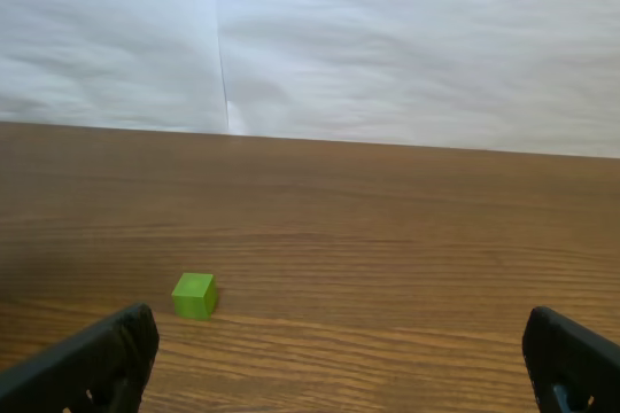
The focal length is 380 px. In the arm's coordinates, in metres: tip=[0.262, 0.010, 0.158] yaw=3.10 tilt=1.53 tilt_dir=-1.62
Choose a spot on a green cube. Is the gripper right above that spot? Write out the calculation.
Green cube: at (194, 294)
Going straight down, the gripper lands: below the picture
Gap right in the picture ≈ -0.114 m
Gap up in the picture ≈ 0.153 m
Picture right, in the arm's axes = (cos(yaw), sin(yaw)) = (cos(3.10), sin(3.10)) = (-0.999, 0.042)
Picture up, in the arm's axes = (-sin(yaw), cos(yaw)) = (-0.042, -0.999)
Move = gap right × picture right + gap up × picture up = -0.114 × (-0.999, 0.042) + 0.153 × (-0.042, -0.999) = (0.107, -0.158) m
Goal = tip + move = (0.262, 0.010) + (0.107, -0.158) = (0.369, -0.148) m
Length of the move = √(0.107² + (-0.158)²) = 0.191 m
Lined up (within 0.02 m)? 0.191 ≥ 0.02, so no
